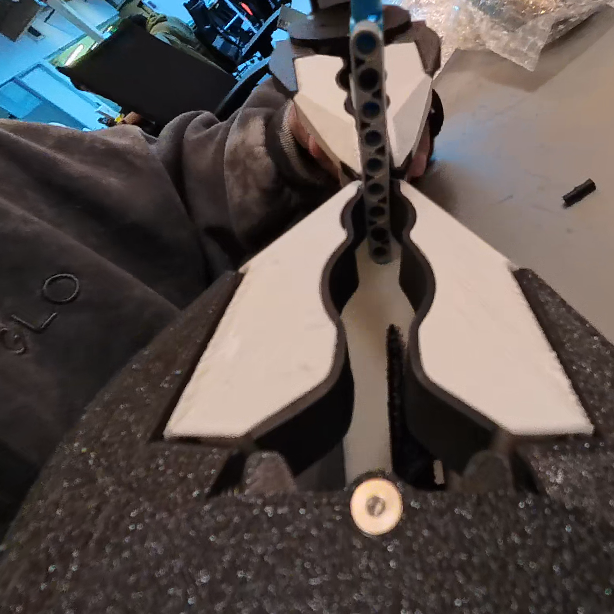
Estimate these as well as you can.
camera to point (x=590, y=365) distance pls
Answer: I'd say 69 mm.
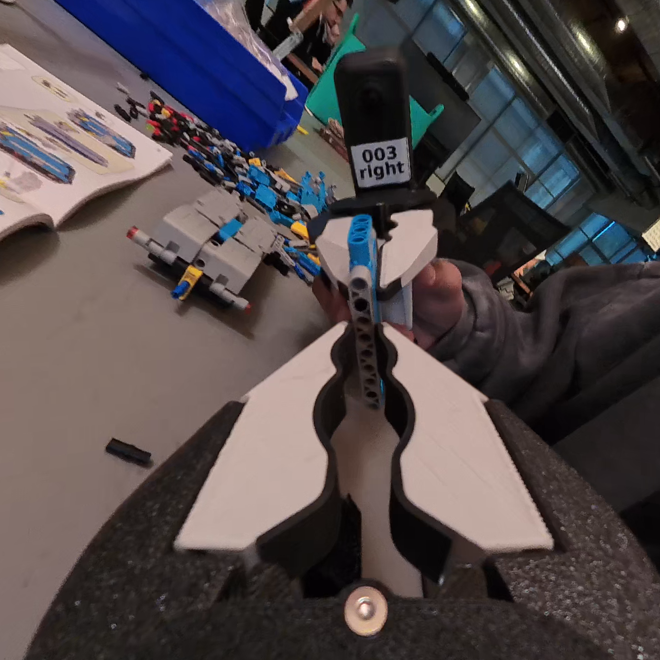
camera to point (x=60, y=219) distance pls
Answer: I'd say 235 mm.
